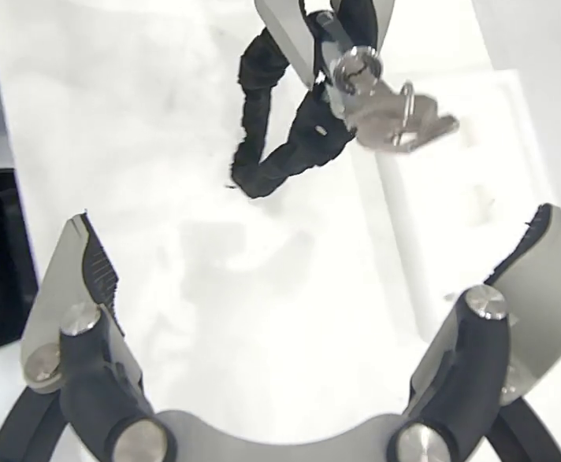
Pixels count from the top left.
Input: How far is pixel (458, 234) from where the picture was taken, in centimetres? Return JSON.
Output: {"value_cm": 44.1}
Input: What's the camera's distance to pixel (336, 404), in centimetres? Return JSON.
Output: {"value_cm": 44.2}
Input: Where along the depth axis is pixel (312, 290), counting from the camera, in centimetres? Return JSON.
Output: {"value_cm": 44.0}
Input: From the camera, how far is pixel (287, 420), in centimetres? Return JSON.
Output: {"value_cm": 43.1}
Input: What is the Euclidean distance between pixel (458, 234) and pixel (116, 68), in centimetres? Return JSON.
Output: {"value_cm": 43.8}
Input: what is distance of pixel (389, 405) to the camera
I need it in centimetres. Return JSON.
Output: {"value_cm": 45.4}
